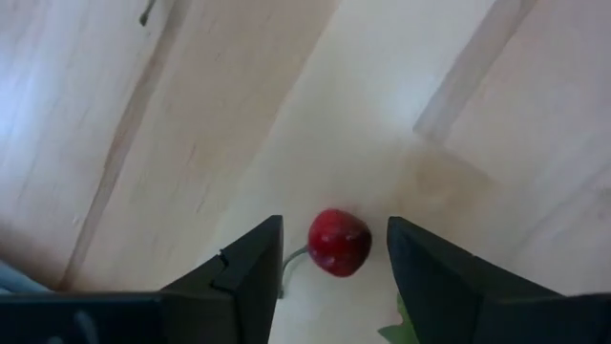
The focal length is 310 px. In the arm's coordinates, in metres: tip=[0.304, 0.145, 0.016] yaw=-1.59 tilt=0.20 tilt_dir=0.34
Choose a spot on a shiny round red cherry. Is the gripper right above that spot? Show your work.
Shiny round red cherry: at (338, 242)
Spot straight below the gripper: (336, 228)
Gap right in the picture: about 0.001 m
Gap up in the picture: about -0.004 m
Picture right, in the arm's axes = (cos(yaw), sin(yaw)) = (cos(-1.59), sin(-1.59)) = (-0.019, -1.000)
Picture up, in the arm's axes = (-sin(yaw), cos(yaw)) = (1.000, -0.019)
Move = gap right * picture right + gap up * picture up = 0.001 * (-0.019, -1.000) + (-0.004) * (1.000, -0.019) = (-0.004, -0.001) m
Goal = tip + move = (0.304, 0.145) + (-0.004, -0.001) = (0.300, 0.144) m
Distance to move = sqrt((-0.004)^2 + (-0.001)^2) = 0.004 m
Lined up (within 0.02 m)? 0.004 < 0.02, so yes
